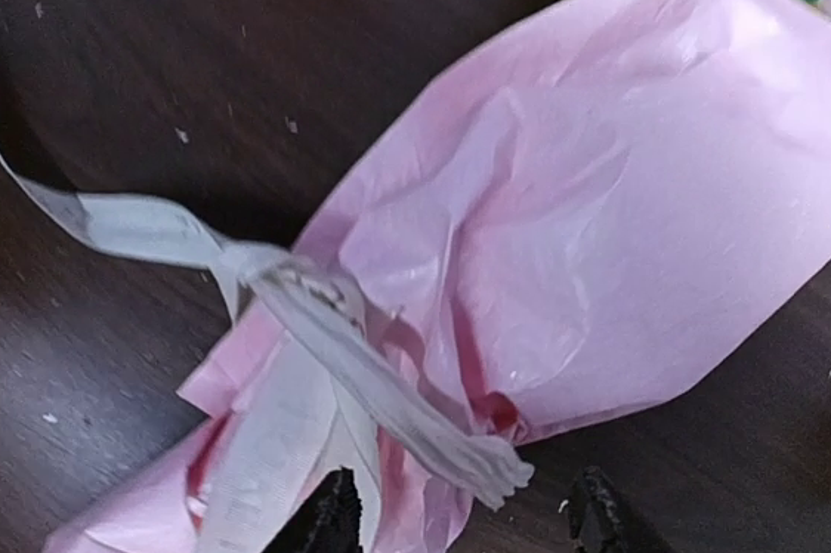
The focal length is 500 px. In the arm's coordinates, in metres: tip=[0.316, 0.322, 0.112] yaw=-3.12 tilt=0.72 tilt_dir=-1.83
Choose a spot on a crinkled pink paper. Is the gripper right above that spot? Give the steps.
Crinkled pink paper: pixel (617, 185)
Going straight down, the gripper lands at: (443, 471)
Gap right in the image ≈ 0.041 m
Gap up in the image ≈ 0.069 m
Image right, in the arm's axes = (cos(yaw), sin(yaw)) = (cos(-3.12), sin(-3.12)) = (-1.000, -0.022)
Image up, in the arm's axes = (-sin(yaw), cos(yaw)) = (0.022, -1.000)
Move = gap right * image right + gap up * image up = 0.041 * (-1.000, -0.022) + 0.069 * (0.022, -1.000) = (-0.039, -0.070) m
New position = tip + move = (0.316, 0.322) + (-0.039, -0.070) = (0.277, 0.252) m
Length of the move = sqrt((-0.039)^2 + (-0.070)^2) = 0.080 m
Lined up (within 0.02 m)? 0.080 >= 0.02, so no
